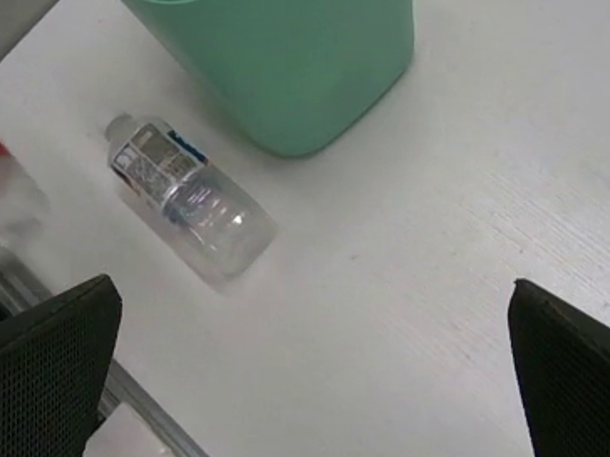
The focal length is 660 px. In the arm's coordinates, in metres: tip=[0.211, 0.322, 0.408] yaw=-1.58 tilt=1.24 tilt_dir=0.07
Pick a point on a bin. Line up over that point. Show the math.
Bin: at (305, 59)
Spot straight below the gripper: (436, 407)
Error right in the image ≈ -0.070 m
Error up in the image ≈ 0.225 m
Image right, in the arm's axes = (cos(yaw), sin(yaw)) = (cos(-1.58), sin(-1.58)) = (-0.009, -1.000)
Image up, in the arm's axes = (-sin(yaw), cos(yaw)) = (1.000, -0.009)
Move = error right × image right + error up × image up = -0.070 × (-0.009, -1.000) + 0.225 × (1.000, -0.009) = (0.226, 0.068) m
New position = tip + move = (0.211, 0.322) + (0.226, 0.068) = (0.437, 0.390) m
Distance to move = √(0.226² + 0.068²) = 0.236 m
Already lined up (within 0.02 m)? 0.236 ≥ 0.02, so no
